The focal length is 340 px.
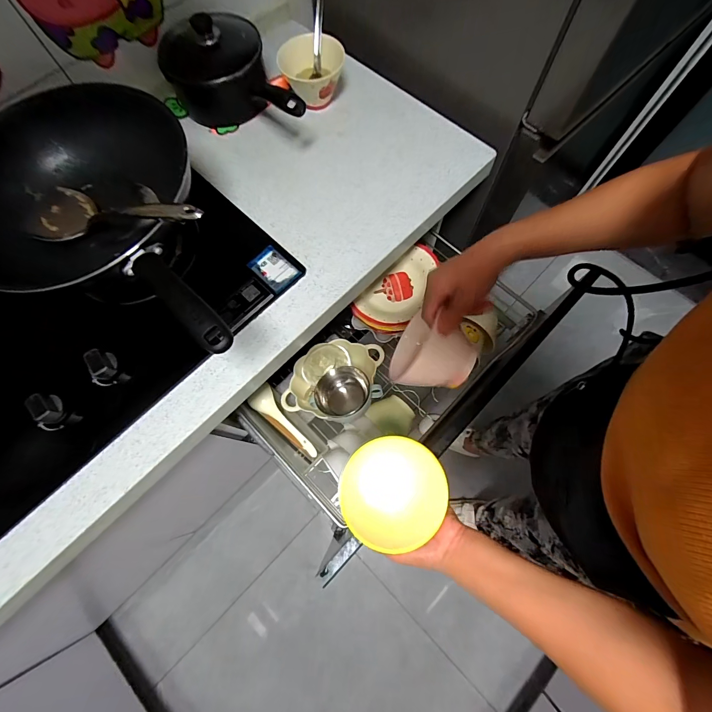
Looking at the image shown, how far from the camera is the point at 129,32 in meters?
0.613

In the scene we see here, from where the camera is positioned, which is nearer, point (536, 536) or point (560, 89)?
point (560, 89)

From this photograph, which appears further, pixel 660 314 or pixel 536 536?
pixel 660 314

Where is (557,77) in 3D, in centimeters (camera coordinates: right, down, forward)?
(31.5, -43.6, 53.5)

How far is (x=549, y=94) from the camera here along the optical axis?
564 mm

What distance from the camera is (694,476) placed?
22.6 cm

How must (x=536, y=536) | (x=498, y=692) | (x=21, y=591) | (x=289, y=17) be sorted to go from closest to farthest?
(x=21, y=591) < (x=536, y=536) < (x=289, y=17) < (x=498, y=692)

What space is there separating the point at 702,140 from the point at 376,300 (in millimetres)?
1543

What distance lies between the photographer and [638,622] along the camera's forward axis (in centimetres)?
28.7

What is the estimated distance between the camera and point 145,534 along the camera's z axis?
1163 millimetres

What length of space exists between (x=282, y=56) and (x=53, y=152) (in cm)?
42.0

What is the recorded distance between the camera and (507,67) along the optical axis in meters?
0.965

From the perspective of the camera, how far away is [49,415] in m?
0.482

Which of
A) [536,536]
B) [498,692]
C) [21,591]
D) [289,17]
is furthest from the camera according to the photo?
[498,692]

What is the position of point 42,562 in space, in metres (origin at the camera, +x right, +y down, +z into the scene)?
(-0.413, 0.272, 0.451)

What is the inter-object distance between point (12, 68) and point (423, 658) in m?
1.683

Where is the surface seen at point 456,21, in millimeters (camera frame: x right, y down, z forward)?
(239, -793, 811)

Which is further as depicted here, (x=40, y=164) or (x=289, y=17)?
(x=289, y=17)

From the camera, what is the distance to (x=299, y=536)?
46.29 inches

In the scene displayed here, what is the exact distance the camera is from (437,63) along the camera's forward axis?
35.93 inches

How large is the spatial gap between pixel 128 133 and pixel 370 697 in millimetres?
1530

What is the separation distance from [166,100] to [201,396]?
622mm

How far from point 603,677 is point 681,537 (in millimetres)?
141
